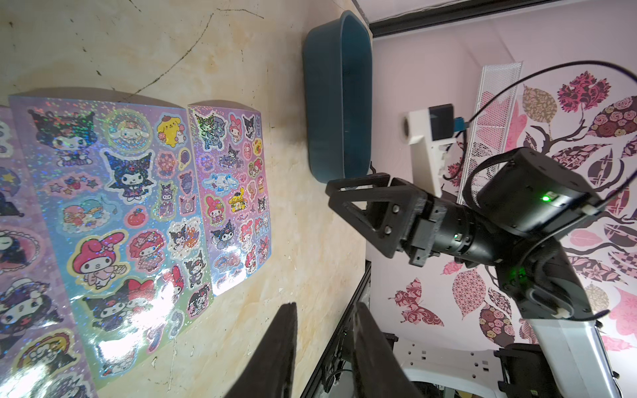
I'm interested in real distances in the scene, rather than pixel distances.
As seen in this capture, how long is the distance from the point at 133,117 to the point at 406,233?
0.23m

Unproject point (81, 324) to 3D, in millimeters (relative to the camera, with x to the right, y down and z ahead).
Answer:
(-142, 74, 132)

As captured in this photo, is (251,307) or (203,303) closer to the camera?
(203,303)

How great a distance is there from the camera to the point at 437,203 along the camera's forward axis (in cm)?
19.9

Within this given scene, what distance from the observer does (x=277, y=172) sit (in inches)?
11.42

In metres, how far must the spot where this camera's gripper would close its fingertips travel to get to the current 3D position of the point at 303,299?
0.32

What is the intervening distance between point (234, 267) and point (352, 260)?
18.42 inches

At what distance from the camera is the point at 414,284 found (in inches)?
31.33

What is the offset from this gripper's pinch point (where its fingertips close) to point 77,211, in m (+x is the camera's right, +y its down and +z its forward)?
(-0.137, -0.039, 0.030)

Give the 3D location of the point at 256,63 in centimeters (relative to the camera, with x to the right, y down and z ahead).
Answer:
(-6.9, -13.0, 24.3)

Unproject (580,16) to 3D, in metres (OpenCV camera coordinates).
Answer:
(0.596, -0.376, 0.507)

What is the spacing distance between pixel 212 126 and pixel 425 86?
2.188 feet

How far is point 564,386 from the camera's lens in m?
0.28

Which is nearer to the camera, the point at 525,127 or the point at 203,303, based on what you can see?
the point at 203,303

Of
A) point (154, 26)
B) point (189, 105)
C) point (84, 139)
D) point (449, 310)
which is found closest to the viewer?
point (84, 139)

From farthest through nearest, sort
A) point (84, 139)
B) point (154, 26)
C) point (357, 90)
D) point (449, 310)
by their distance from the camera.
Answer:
1. point (449, 310)
2. point (357, 90)
3. point (154, 26)
4. point (84, 139)

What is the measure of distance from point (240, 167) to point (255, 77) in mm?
96

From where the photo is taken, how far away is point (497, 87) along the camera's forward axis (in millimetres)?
587

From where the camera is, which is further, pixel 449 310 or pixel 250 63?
pixel 449 310

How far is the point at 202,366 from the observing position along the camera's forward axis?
0.697 feet

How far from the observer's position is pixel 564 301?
21.1cm

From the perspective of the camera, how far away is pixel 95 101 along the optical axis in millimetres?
126

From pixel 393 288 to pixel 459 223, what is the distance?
0.70m

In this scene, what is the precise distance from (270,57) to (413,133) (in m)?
0.18

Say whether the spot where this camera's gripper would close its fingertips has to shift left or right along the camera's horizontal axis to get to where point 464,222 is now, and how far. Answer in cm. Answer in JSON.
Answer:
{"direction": "right", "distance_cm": 14.8}

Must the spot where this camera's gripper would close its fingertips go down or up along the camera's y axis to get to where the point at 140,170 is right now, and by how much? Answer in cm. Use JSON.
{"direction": "up", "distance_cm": 6.3}

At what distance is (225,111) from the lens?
20.5 centimetres
